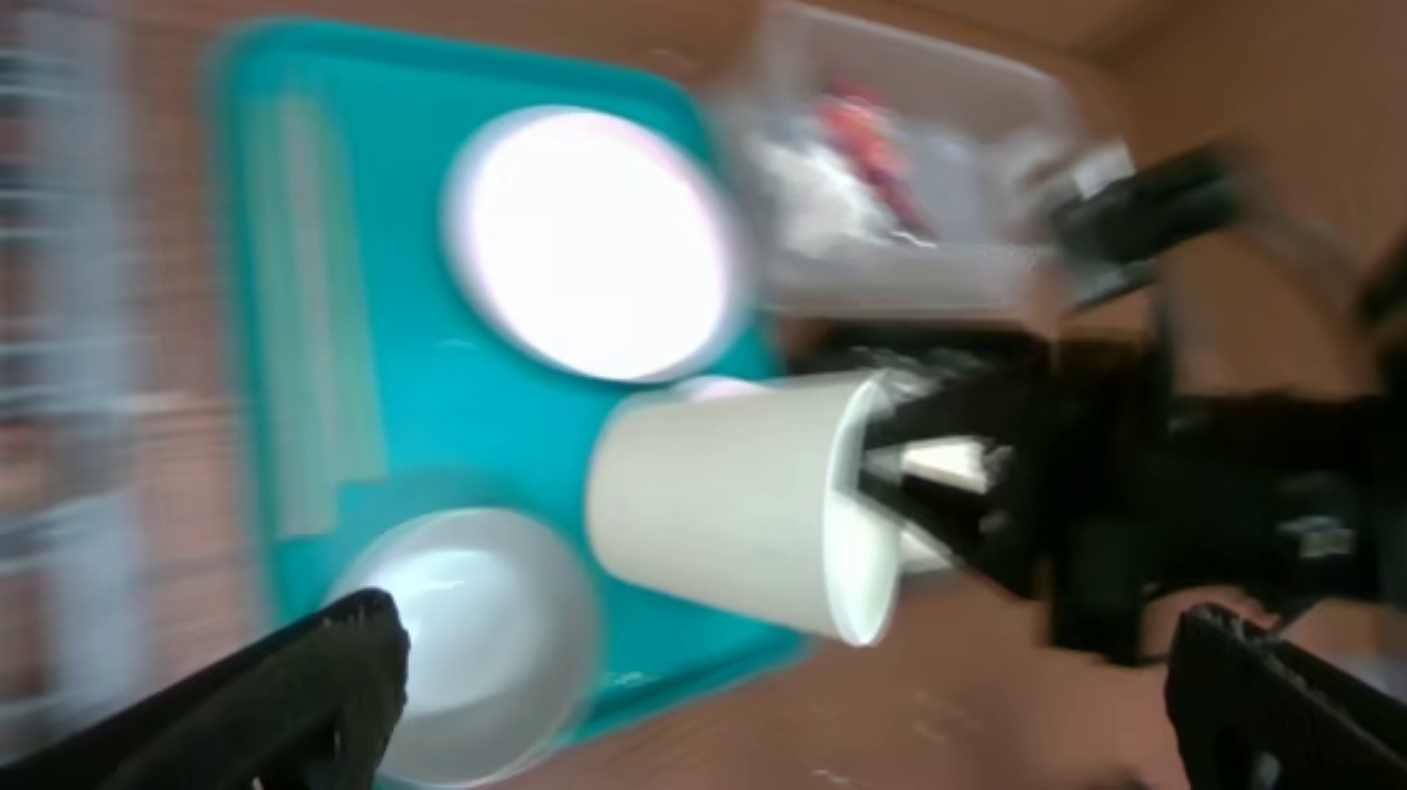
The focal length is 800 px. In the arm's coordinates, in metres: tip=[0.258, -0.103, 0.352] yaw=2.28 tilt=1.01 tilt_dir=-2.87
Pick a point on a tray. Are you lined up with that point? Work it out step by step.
Tray: at (271, 198)
Spot straight below the gripper: (344, 678)
Error right in the picture ≈ -0.085 m
Error up in the picture ≈ 0.230 m
Picture right, in the arm's axes = (cos(yaw), sin(yaw)) = (cos(2.28), sin(2.28)) = (-0.651, 0.759)
Picture up, in the arm's axes = (-sin(yaw), cos(yaw)) = (-0.759, -0.651)
Move = error right · picture right + error up · picture up = -0.085 · (-0.651, 0.759) + 0.230 · (-0.759, -0.651) = (-0.119, -0.214) m
Target = tip + move = (0.258, -0.103) + (-0.119, -0.214) = (0.139, -0.317) m
Distance to move = √((-0.119)² + (-0.214)²) = 0.245 m
Lined up (within 0.02 m)? 0.245 ≥ 0.02, so no
